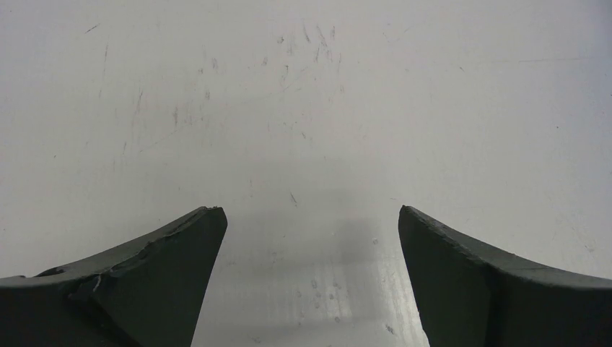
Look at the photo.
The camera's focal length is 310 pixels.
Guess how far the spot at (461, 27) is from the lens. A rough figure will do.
Looks like 9 in.
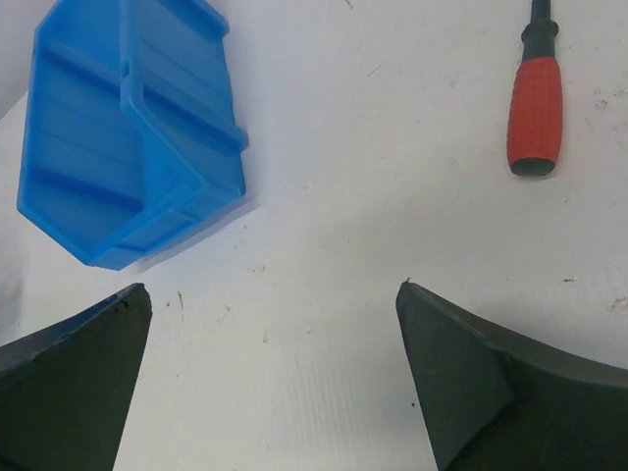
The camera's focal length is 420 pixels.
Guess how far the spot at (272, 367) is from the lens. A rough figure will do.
Looks like 11 in.
